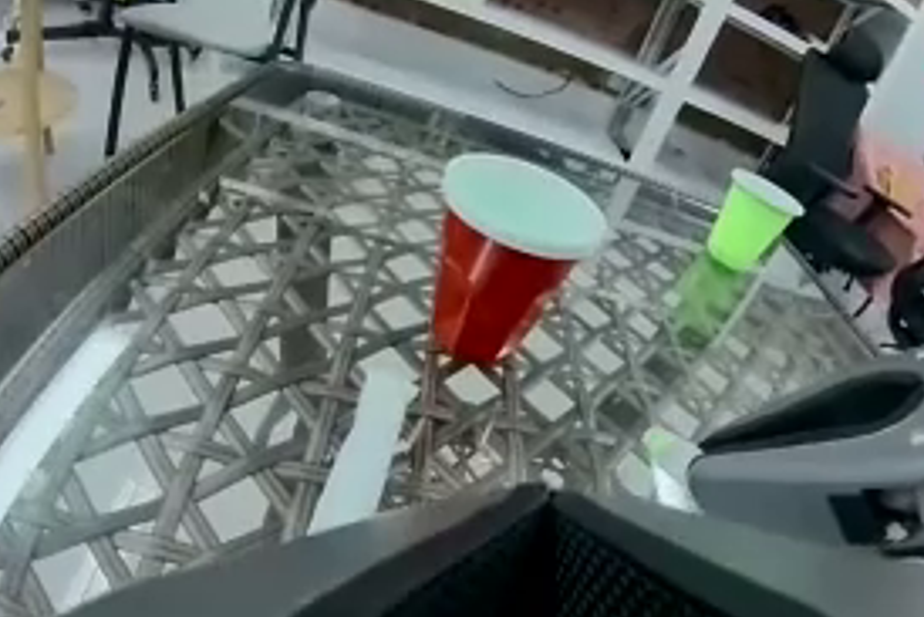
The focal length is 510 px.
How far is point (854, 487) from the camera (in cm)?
12.7
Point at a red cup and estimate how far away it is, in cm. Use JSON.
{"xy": [504, 264], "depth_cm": 20.6}
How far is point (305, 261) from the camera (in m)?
0.27
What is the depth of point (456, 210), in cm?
19.9
